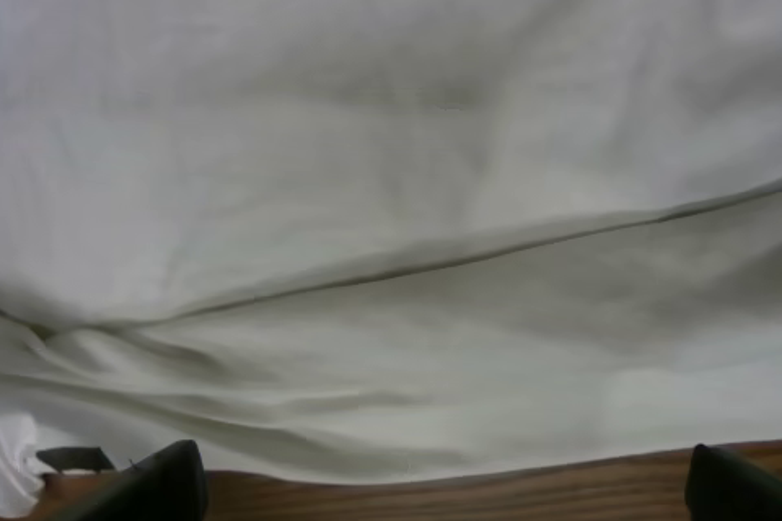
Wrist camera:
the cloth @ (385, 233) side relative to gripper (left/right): left
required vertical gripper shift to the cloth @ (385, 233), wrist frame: up 0.7 cm
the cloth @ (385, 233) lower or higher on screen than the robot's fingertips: higher
